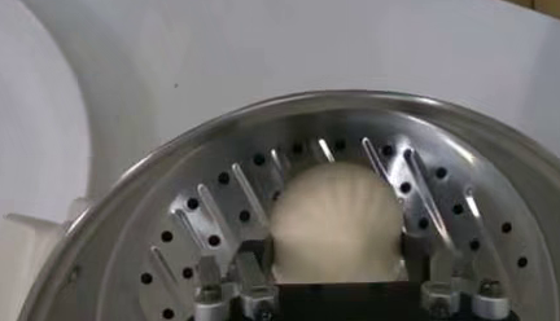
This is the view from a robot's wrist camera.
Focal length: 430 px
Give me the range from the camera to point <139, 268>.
256 millimeters
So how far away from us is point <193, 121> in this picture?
393 millimeters
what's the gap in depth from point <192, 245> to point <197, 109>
136 millimeters
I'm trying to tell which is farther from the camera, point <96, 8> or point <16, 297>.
point <96, 8>
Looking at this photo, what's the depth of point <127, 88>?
391 millimeters
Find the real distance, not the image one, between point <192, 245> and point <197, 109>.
167 millimeters
